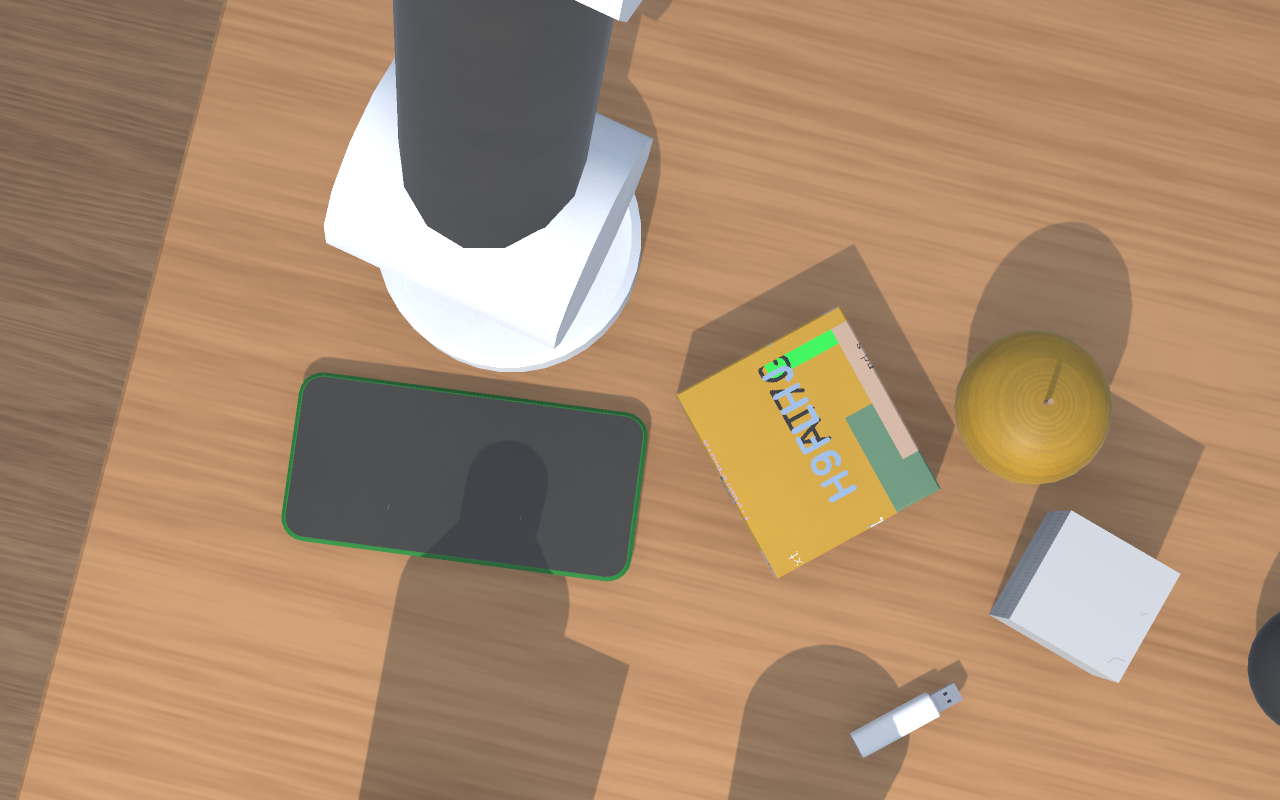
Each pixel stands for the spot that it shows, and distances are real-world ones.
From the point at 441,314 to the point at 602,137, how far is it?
0.167m

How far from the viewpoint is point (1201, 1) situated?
0.960 m

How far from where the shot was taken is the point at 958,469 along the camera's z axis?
94.7 centimetres

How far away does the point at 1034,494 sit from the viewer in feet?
3.107

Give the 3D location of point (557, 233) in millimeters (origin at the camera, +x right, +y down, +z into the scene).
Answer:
(-29, -58, 759)

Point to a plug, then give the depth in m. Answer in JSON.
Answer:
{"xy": [904, 719], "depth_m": 0.929}

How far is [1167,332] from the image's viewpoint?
0.951 m

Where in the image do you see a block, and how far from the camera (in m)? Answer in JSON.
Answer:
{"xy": [1084, 594], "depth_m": 0.893}

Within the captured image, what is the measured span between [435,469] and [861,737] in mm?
215

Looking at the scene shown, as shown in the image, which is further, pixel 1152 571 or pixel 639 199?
pixel 639 199

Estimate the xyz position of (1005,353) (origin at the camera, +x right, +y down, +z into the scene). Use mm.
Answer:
(151, -19, 901)

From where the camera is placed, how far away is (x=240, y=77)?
0.957m

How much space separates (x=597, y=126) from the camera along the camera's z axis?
0.780 meters

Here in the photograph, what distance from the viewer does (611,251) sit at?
36.13 inches

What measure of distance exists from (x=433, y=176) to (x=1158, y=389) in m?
0.382

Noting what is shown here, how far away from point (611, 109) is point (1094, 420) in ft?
0.815

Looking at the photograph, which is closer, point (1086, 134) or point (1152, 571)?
point (1152, 571)

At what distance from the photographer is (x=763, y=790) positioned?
36.96 inches
